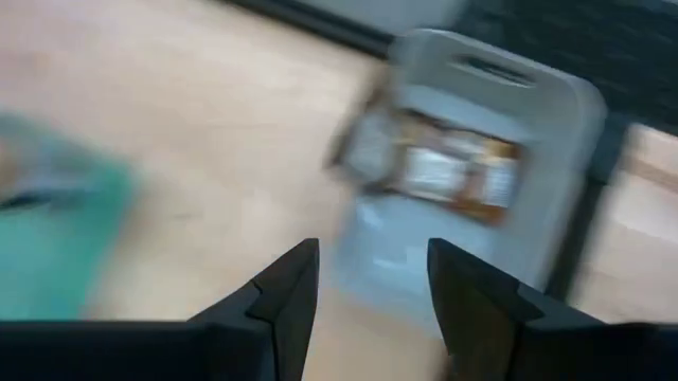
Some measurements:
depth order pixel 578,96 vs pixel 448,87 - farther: Pixel 448,87.
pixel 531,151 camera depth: 11.4in.
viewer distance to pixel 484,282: 2.9in.
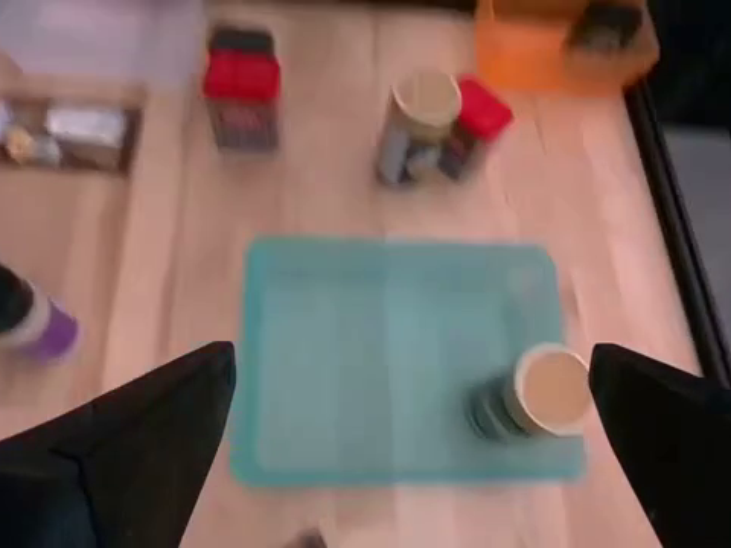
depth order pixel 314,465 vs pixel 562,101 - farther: Pixel 562,101.
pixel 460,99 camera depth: 15.8in.
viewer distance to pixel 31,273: 16.6in.
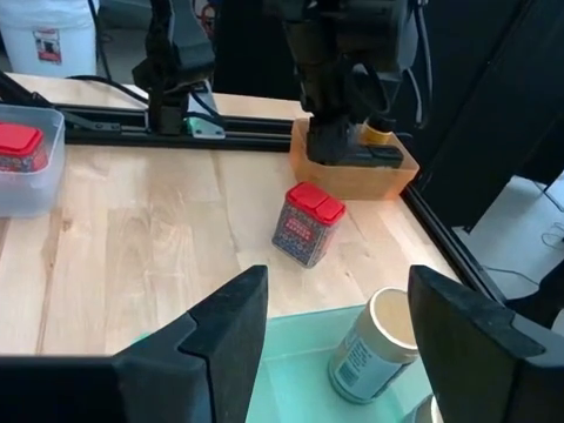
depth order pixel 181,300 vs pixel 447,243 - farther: Pixel 447,243.
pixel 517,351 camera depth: 2.3in.
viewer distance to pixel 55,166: 17.2in.
